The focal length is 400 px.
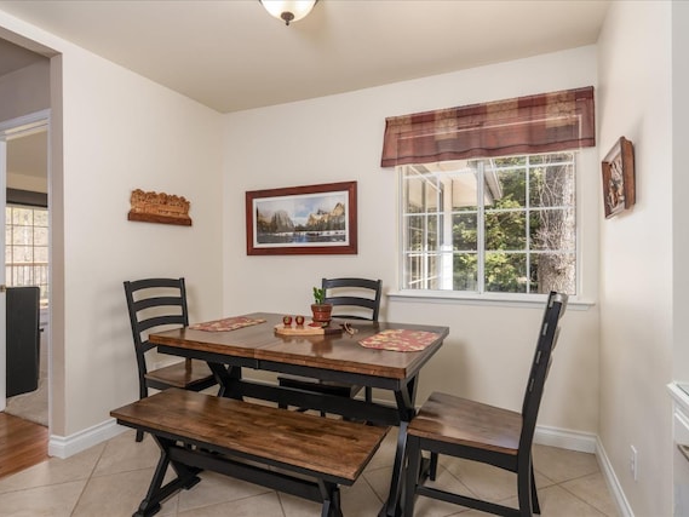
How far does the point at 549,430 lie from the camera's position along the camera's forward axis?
2602 millimetres

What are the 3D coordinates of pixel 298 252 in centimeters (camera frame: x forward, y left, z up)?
(340, 40, 5)

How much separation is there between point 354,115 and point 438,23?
1045 mm

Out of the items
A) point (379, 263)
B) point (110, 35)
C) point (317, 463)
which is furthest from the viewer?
point (379, 263)

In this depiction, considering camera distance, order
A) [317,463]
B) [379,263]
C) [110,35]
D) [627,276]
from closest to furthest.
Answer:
[317,463] → [627,276] → [110,35] → [379,263]

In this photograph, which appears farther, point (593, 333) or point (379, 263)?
point (379, 263)

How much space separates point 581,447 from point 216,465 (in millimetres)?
2213

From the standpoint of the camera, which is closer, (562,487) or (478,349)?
(562,487)

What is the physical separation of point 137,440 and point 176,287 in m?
1.07

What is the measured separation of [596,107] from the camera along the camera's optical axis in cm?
246

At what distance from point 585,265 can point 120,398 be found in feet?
10.7

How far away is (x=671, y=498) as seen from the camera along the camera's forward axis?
1268mm

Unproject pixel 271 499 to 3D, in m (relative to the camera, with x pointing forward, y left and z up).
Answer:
(2.00, 0.37, -1.22)

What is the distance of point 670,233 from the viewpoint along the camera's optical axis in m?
1.29

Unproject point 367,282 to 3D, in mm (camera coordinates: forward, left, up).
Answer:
(2918, -169, -178)

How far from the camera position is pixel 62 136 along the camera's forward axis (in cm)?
244

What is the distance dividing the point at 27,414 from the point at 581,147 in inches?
173

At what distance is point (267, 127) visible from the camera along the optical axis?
3.55 meters

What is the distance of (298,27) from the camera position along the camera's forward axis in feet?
7.65

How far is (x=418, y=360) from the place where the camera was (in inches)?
67.2

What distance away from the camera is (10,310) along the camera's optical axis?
332cm

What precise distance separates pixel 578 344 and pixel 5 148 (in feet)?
14.4
